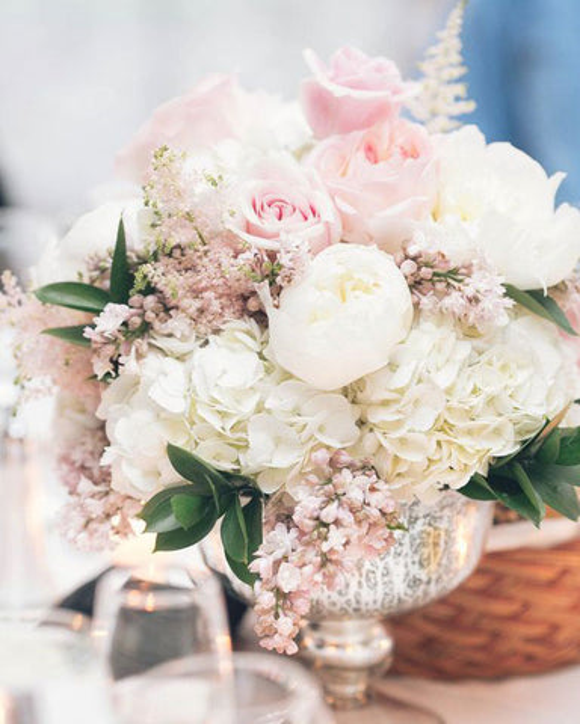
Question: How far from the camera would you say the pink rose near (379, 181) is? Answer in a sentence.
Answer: The pink rose near (379, 181) lies at roughly 83.5 cm from the camera.

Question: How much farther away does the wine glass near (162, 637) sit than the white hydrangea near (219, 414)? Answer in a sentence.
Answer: The depth of the wine glass near (162, 637) exceeds that of the white hydrangea near (219, 414) by 13.4 cm.

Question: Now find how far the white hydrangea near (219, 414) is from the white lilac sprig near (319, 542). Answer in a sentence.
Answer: The 3D distance between the white lilac sprig near (319, 542) and the white hydrangea near (219, 414) comes to 9.5 cm.

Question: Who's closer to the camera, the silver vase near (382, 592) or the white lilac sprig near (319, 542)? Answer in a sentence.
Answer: For the silver vase near (382, 592) versus the white lilac sprig near (319, 542), closer to the camera is the white lilac sprig.

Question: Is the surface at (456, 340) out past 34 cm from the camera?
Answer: Yes.

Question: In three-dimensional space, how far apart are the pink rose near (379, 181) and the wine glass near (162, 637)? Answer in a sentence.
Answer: Measured point to point, the pink rose near (379, 181) and the wine glass near (162, 637) are 33.3 cm apart.

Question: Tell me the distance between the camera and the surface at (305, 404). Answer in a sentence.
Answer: The scene depth at the surface at (305, 404) is 80.8 cm.

